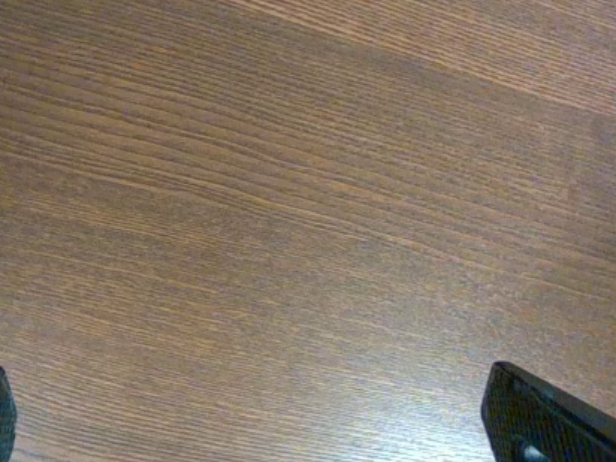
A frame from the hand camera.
How much distance separates the camera from the spot at pixel [142, 106]? Use a full sentence.
In this image, the depth of the spot at pixel [142, 106] is roughly 0.243 m.

What's the z-distance of the spot at pixel [574, 201] from the camera? Use a full sentence.
The depth at the spot at pixel [574, 201] is 0.301 m.

Distance of the spot at pixel [522, 387] from the lens? Use a full sentence.
From the lens, the spot at pixel [522, 387] is about 0.088 m away.

What depth does the camera see the spot at pixel [91, 340] at? Use a full sentence.
The depth of the spot at pixel [91, 340] is 0.242 m.

Calculate the distance from the spot at pixel [374, 109] to the spot at pixel [522, 387]. Use a full sentence.
A straight line from the spot at pixel [374, 109] to the spot at pixel [522, 387] would be 0.205 m long.

please estimate depth for the spot at pixel [241, 169]
Use a full sentence.
The range from the camera to the spot at pixel [241, 169] is 0.256 m.

